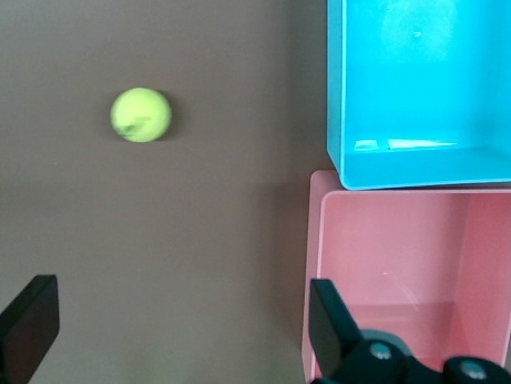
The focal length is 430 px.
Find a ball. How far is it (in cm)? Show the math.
Pixel: (141, 114)
Edges: (110, 115), (172, 115)
Span in the image = 172 − 110 = 62 px
Real span ≈ 7.4 cm
Depth = focal length × real span / span in the image = 430 × 7.4 / 62 = 51.3 cm
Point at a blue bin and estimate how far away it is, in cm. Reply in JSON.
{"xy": [336, 30], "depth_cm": 46.8}
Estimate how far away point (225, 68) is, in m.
0.541
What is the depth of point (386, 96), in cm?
55.1
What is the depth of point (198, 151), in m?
0.567
